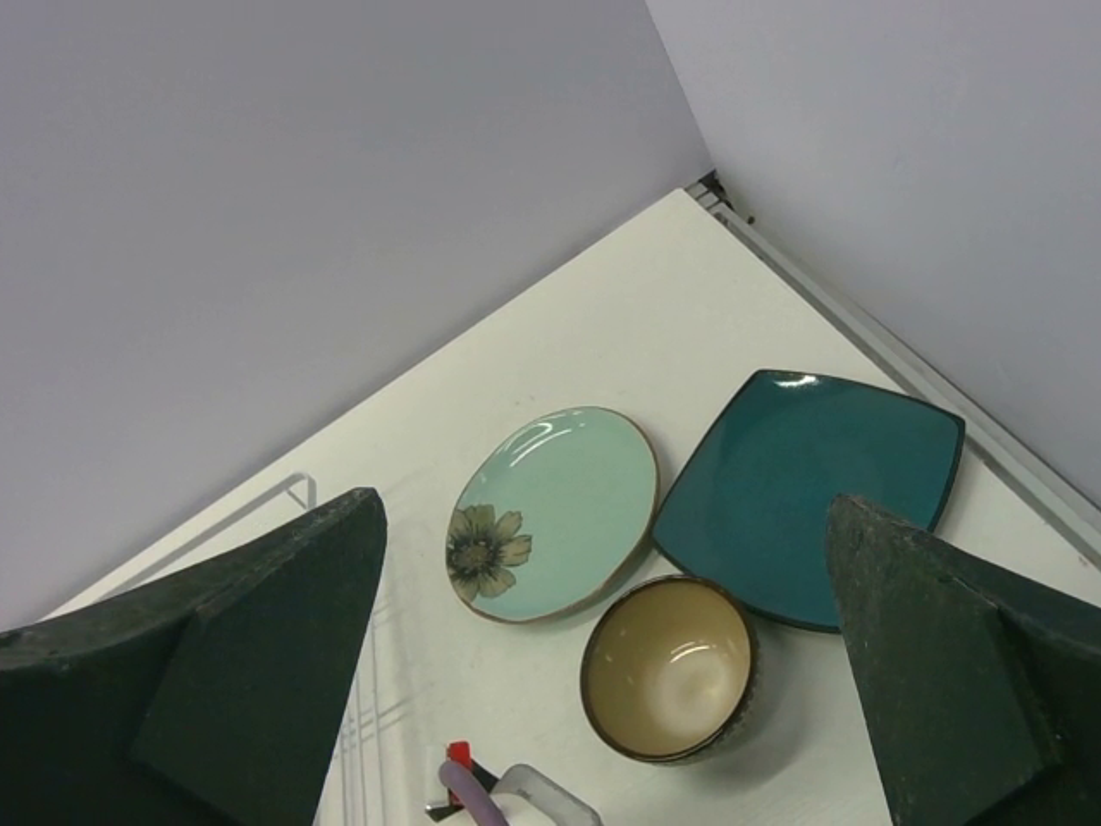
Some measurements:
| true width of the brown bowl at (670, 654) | 104 mm |
